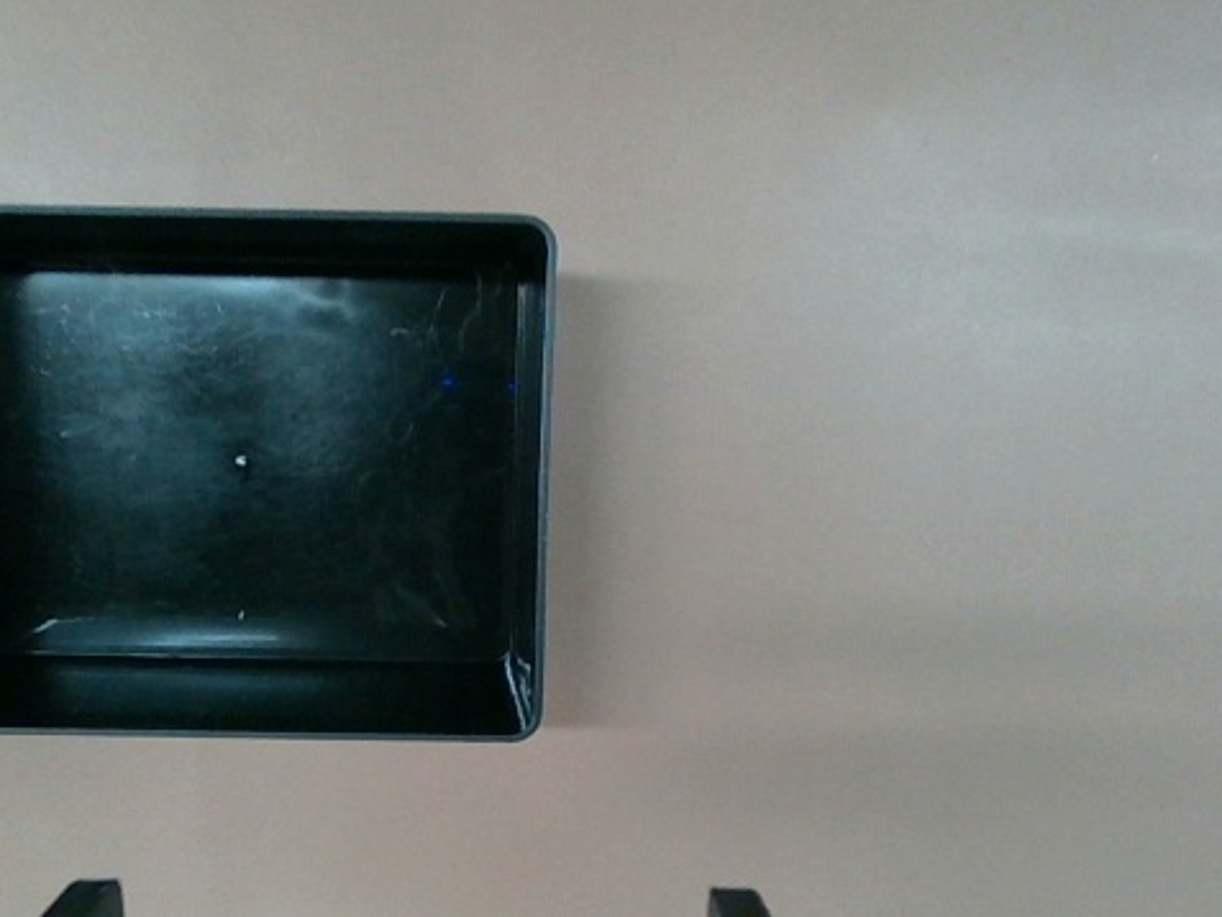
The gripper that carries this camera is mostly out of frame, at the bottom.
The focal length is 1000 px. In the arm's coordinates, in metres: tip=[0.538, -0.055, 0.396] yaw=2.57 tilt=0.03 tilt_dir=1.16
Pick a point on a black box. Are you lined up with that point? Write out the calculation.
Black box: pixel (531, 472)
Where the gripper would land: (460, 555)
Gap right in the picture ≈ 0.037 m
Gap up in the picture ≈ 0.050 m
Picture right, in the arm's axes = (cos(yaw), sin(yaw)) = (cos(2.57), sin(2.57)) = (-0.841, 0.541)
Picture up, in the arm's axes = (-sin(yaw), cos(yaw)) = (-0.541, -0.841)
Move = gap right × picture right + gap up × picture up = 0.037 × (-0.841, 0.541) + 0.050 × (-0.541, -0.841) = (-0.058, -0.022) m
Target = tip + move = (0.538, -0.055) + (-0.058, -0.022) = (0.480, -0.077) m
Distance to move = √((-0.058)² + (-0.022)²) = 0.062 m
Lined up (within 0.02 m)? 0.062 ≥ 0.02, so no
